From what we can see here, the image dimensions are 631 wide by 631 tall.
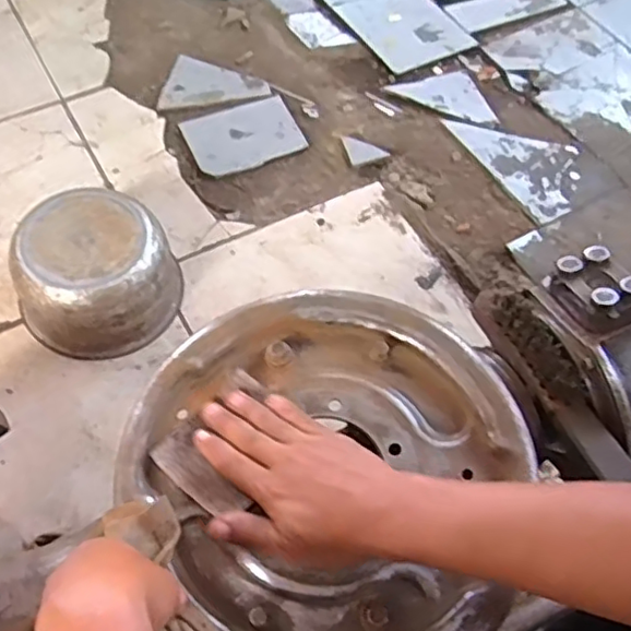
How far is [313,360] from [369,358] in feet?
0.146

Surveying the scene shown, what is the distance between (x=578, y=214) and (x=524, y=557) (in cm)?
82.6

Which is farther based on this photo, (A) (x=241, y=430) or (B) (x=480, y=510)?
(A) (x=241, y=430)

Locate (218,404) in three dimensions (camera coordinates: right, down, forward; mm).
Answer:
(-74, 69, 492)

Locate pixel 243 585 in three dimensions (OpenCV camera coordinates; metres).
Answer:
(-0.051, 0.191, 0.446)

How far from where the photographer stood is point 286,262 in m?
1.021

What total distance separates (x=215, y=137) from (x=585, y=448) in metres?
0.828

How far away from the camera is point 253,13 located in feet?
4.339

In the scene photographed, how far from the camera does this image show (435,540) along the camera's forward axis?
38.7 centimetres

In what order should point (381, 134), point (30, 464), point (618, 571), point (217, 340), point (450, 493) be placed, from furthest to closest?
1. point (381, 134)
2. point (30, 464)
3. point (217, 340)
4. point (450, 493)
5. point (618, 571)

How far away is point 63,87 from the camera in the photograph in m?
1.170

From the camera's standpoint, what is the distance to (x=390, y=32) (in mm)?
1315

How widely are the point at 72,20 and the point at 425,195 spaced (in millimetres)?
736

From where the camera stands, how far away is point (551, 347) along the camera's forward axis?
0.529 m

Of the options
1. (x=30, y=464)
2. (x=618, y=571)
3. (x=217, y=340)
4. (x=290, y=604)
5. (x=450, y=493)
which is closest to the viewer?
(x=618, y=571)

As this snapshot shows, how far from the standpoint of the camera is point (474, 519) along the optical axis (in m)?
0.383

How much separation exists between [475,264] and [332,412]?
597 millimetres

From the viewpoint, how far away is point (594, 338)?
52.4 cm

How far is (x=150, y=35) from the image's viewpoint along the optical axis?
49.26 inches

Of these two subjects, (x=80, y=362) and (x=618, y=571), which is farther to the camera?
(x=80, y=362)

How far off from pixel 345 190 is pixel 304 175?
0.075m

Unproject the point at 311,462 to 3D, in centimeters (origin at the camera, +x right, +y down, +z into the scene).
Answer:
(-0.3, 10.0, 43.7)
